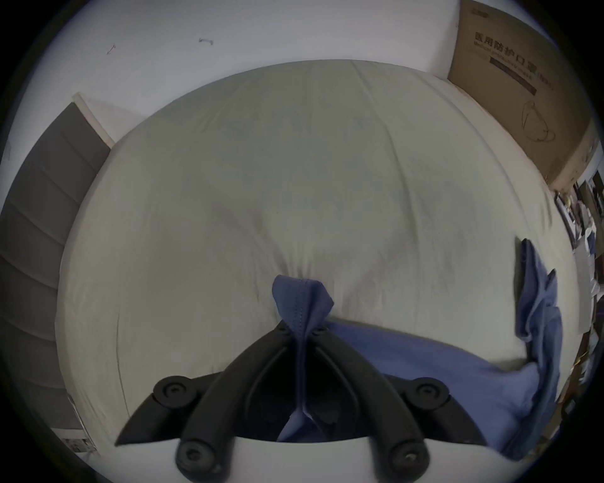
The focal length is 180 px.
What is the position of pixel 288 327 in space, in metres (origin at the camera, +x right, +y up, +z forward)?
(-0.007, -0.048, 0.093)

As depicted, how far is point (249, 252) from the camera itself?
125 millimetres

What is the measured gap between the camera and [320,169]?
0.15 meters

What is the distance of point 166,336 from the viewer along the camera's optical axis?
103 millimetres

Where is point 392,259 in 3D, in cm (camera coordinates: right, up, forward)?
(6.2, -1.2, 11.3)

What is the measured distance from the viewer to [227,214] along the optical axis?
0.459 ft

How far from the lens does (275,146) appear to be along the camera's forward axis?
169mm

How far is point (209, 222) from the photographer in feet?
0.46

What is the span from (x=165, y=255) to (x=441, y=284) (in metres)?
0.23

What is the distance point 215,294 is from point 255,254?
42 millimetres

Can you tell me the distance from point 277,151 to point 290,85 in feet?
0.73

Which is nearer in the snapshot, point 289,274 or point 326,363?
point 326,363

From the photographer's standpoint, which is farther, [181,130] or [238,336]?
[181,130]

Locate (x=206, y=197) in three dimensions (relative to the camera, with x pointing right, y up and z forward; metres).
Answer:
(-0.091, 0.043, 0.151)

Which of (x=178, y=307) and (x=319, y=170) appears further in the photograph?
(x=319, y=170)

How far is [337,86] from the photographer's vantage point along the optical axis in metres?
0.24

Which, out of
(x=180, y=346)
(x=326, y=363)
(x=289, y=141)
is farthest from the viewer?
(x=289, y=141)

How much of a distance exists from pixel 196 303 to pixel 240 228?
0.220 ft

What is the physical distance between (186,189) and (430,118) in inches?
13.81

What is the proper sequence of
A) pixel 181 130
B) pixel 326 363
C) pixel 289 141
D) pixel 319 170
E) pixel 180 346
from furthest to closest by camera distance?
1. pixel 181 130
2. pixel 289 141
3. pixel 319 170
4. pixel 180 346
5. pixel 326 363

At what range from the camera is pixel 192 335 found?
0.10m

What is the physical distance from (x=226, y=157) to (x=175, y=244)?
10.7 centimetres

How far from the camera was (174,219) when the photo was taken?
146 mm
